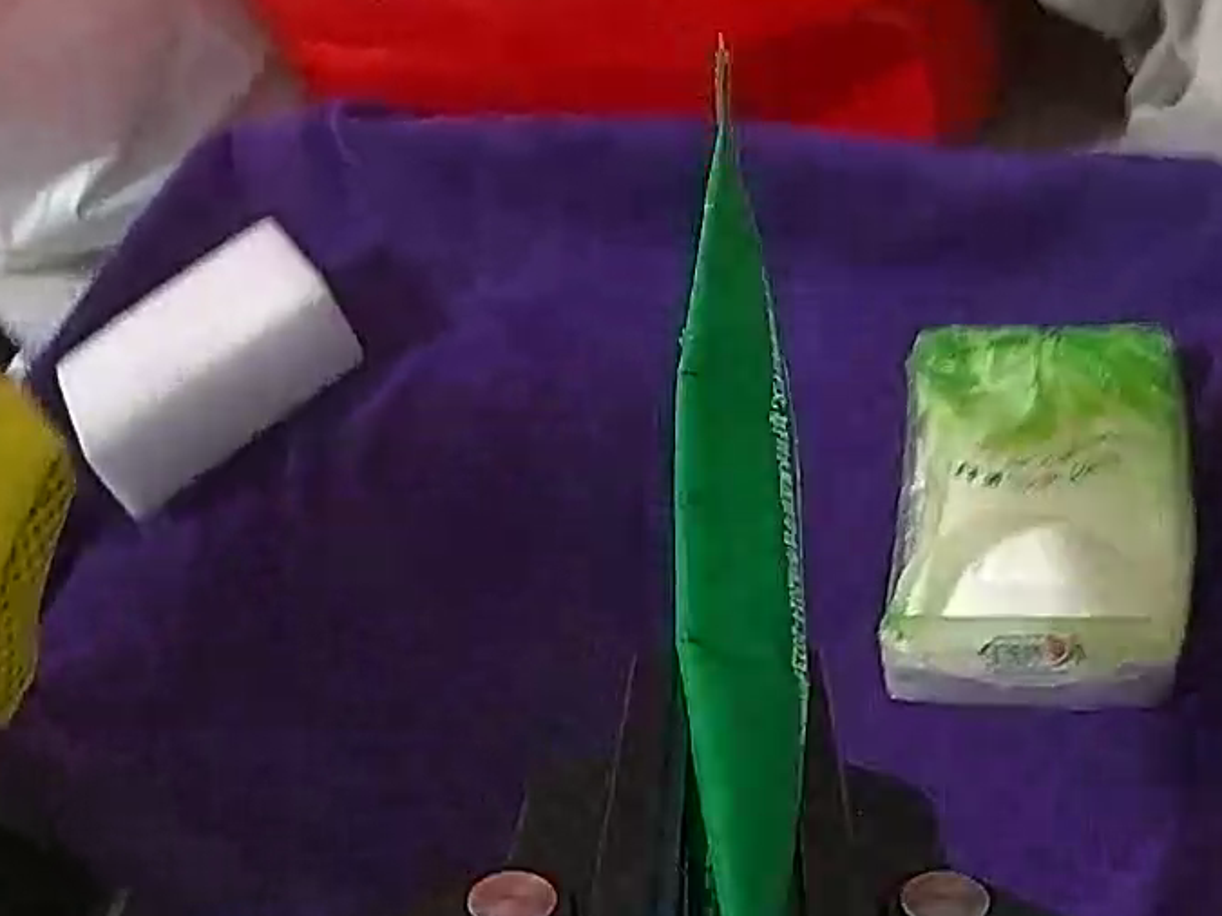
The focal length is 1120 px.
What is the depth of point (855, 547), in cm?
22.9
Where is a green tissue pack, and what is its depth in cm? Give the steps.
Location: (1041, 516)
Endpoints: (900, 512), (1193, 517)
Size in pixels = sqrt((1193 - 900)^2 + (517 - 512)^2) = 293 px
True size ≈ 5.5 cm
Depth = focal length * true size / size in pixels = 1120 * 5.5 / 293 = 21.0 cm
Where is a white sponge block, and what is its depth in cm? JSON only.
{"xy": [209, 359], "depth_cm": 27.0}
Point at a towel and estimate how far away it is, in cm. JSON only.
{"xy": [381, 614], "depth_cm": 24.7}
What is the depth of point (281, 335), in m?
0.276
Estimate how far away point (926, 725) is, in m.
0.201
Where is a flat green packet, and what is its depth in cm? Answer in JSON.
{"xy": [734, 471], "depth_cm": 9.8}
